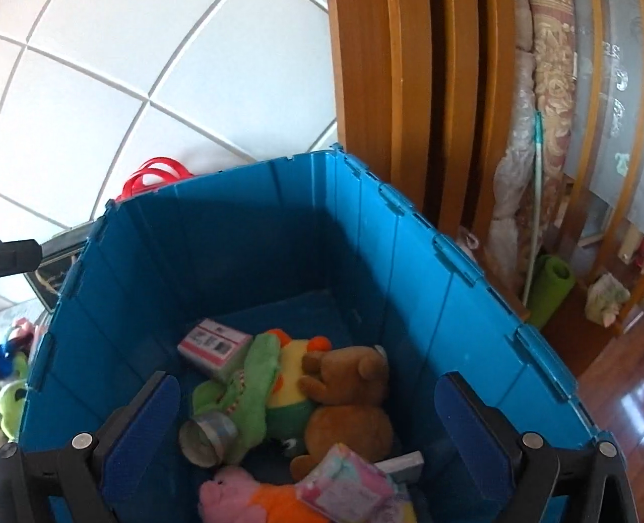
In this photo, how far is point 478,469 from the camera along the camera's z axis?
6.6cm

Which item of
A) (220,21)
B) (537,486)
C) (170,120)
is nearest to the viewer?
(537,486)

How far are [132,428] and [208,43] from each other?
48.2cm

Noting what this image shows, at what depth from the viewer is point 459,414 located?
83 mm

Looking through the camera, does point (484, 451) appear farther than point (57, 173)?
No

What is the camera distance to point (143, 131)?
41.2 cm

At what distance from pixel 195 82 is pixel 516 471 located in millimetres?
524

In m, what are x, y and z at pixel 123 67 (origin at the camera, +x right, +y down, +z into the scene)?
(-0.301, -0.309, 0.335)

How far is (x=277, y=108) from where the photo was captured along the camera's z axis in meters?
0.45

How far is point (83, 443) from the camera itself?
52 mm

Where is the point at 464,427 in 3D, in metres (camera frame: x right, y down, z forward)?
(0.045, 0.051, 0.079)

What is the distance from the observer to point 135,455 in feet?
0.21

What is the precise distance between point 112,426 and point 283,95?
481 millimetres

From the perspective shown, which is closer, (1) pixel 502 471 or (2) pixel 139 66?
(1) pixel 502 471

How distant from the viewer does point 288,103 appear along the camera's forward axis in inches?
17.45

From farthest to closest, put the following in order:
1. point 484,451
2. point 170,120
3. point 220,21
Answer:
1. point 170,120
2. point 220,21
3. point 484,451

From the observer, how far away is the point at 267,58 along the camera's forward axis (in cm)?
39.0

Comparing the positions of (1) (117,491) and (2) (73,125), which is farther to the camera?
(2) (73,125)

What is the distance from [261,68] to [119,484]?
49.6 cm

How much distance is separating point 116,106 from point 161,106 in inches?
3.18

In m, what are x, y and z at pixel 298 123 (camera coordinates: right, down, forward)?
(-0.037, -0.225, 0.467)

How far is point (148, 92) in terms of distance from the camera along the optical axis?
375 mm

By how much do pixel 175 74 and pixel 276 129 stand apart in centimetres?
19.0
